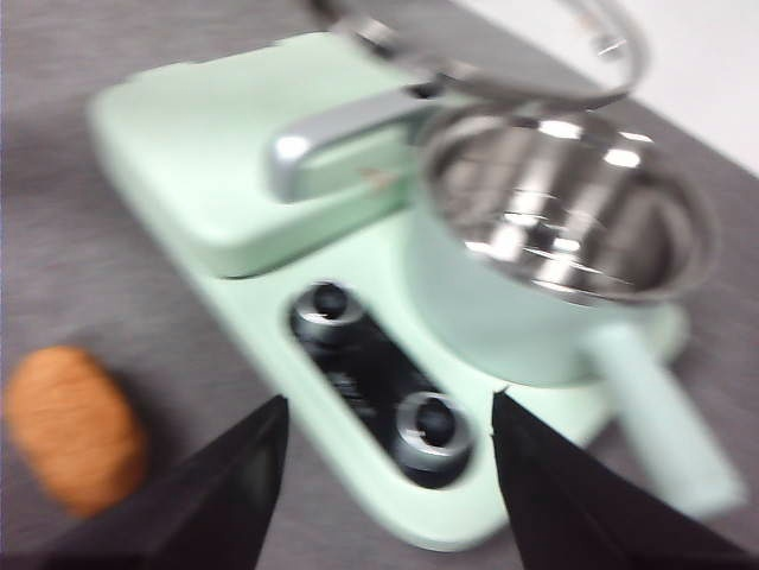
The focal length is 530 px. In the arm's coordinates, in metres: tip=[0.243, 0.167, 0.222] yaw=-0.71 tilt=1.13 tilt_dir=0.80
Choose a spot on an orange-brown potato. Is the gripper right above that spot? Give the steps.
Orange-brown potato: pixel (77, 432)
Going straight down, the gripper lands: below the picture
Offset right in the picture ≈ -0.131 m
Offset up in the picture ≈ 0.062 m
Picture right, in the arm's axes = (cos(yaw), sin(yaw)) = (cos(-0.71), sin(-0.71)) = (0.758, -0.652)
Picture up, in the arm's axes = (-sin(yaw), cos(yaw)) = (0.652, 0.758)
Move = offset right × picture right + offset up × picture up = -0.131 × (0.758, -0.652) + 0.062 × (0.652, 0.758) = (-0.059, 0.132) m
Goal = tip + move = (0.243, 0.167) + (-0.059, 0.132) = (0.184, 0.299) m
Distance to move = √((-0.059)² + 0.132²) = 0.145 m
Lined up (within 0.02 m)? 0.145 ≥ 0.02, so no
